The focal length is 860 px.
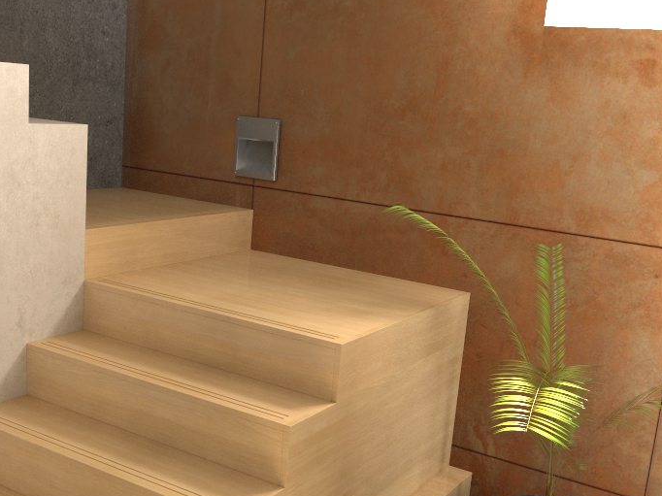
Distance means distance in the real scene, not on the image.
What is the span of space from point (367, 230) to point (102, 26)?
1.58m

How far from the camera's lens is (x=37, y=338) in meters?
2.86

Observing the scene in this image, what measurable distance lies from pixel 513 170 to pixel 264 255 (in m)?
1.14

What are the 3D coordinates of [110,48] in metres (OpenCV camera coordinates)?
(-1.03, -0.93, 4.02)

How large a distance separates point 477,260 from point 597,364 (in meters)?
0.58

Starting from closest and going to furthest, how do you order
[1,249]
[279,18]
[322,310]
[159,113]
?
[1,249] < [322,310] < [279,18] < [159,113]

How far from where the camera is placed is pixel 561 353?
2.97 metres

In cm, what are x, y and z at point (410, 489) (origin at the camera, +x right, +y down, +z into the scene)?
(29, 89, 314)

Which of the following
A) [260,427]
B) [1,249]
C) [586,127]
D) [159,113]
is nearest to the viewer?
[260,427]

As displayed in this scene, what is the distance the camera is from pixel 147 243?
128 inches

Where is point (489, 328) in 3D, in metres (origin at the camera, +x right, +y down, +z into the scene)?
(0.61, 0.31, 3.32)

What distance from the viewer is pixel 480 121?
3.26 metres

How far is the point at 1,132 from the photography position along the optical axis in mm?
2616

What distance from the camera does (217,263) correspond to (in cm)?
349

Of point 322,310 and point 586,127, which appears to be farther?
point 586,127

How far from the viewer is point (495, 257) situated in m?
3.28

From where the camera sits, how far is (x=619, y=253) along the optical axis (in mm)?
3046

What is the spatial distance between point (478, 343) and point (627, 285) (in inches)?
23.9

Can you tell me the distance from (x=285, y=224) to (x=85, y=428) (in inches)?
56.1

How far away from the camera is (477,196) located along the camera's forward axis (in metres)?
3.29

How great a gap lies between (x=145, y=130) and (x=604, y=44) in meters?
2.13

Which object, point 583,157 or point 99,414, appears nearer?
point 99,414

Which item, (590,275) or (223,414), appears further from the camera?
(590,275)
